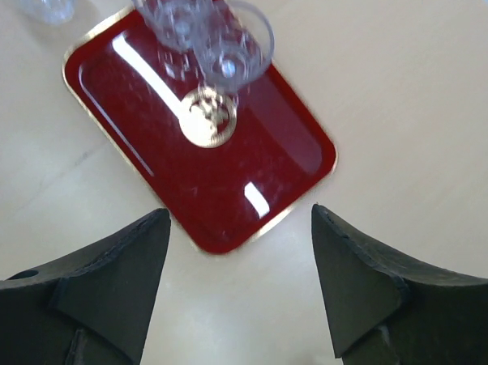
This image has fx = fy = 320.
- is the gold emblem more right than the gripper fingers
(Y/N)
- N
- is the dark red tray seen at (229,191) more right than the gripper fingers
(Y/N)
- N
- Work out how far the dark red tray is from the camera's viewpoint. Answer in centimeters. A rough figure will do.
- 31 cm
